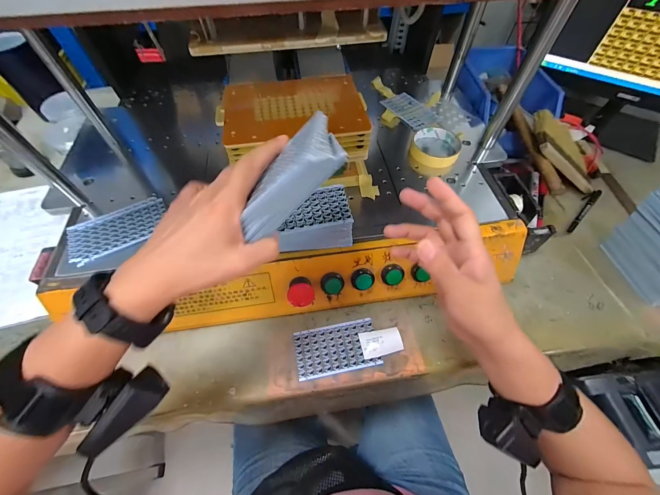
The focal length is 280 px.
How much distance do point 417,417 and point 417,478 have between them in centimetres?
9.1

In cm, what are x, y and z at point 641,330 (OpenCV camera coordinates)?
(43.6, 11.7, 39.7)

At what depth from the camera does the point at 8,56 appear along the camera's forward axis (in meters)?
0.599

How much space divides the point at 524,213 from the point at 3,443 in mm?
607

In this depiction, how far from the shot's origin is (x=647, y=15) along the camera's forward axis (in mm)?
503

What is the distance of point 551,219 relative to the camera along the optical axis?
1.668 feet

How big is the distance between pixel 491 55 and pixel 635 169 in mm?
396

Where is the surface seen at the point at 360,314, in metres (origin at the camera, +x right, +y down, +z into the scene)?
(0.045, 0.100, 0.422)

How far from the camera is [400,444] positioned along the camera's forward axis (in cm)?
51.3

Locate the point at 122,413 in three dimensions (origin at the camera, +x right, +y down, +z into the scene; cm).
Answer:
(-16.0, 12.8, 21.9)

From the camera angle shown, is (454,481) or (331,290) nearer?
(331,290)

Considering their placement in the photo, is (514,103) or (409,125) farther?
(409,125)

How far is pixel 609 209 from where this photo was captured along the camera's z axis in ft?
1.746

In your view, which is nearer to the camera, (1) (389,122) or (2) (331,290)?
(2) (331,290)

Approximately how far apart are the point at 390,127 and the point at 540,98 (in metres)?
0.310

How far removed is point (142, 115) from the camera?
58.4 centimetres

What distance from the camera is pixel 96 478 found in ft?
2.509

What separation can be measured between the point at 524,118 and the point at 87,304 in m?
0.655

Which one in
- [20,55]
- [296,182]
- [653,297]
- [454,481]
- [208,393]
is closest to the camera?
[296,182]

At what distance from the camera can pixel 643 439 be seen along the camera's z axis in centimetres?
44.9

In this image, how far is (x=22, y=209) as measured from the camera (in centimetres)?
53.3

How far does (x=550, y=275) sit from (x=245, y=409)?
0.500 meters

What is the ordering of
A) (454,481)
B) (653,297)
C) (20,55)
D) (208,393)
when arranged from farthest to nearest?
(20,55) > (454,481) > (653,297) > (208,393)
